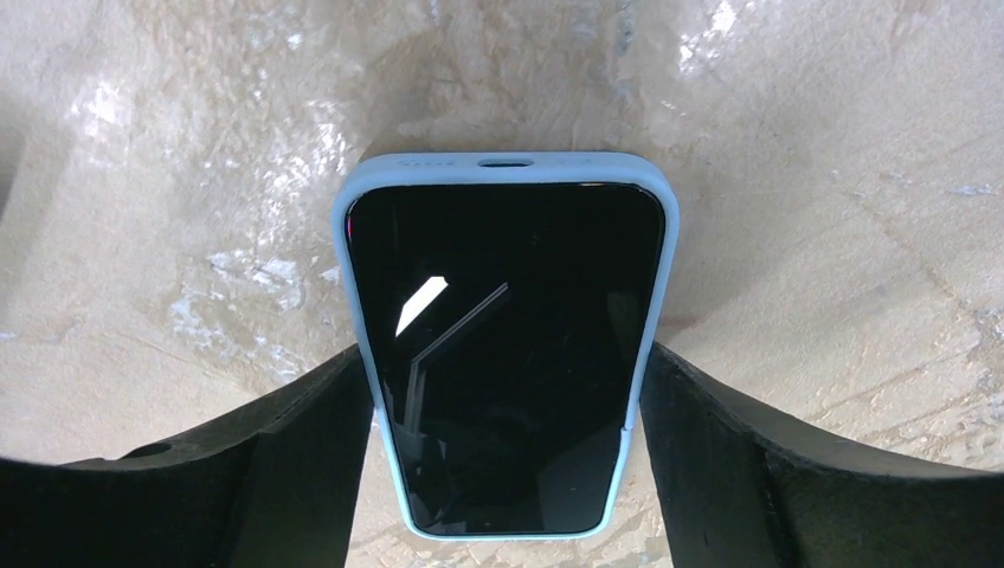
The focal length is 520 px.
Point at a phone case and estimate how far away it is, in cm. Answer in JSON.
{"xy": [469, 168], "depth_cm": 10.5}
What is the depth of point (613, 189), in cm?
10.5
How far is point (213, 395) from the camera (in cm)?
16.1
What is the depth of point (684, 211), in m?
0.122
